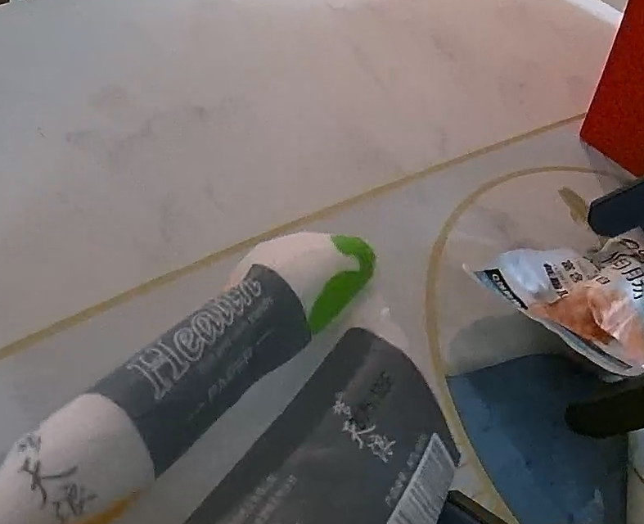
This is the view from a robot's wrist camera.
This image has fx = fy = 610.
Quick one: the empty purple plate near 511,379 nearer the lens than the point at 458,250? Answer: I don't see the empty purple plate anywhere in the frame.
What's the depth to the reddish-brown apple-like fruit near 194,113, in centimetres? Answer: No reddish-brown apple-like fruit in view, so I can't say.
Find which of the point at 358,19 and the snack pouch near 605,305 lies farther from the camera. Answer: The point at 358,19.
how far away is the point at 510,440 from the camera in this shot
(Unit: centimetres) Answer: Approx. 18.3 centimeters.
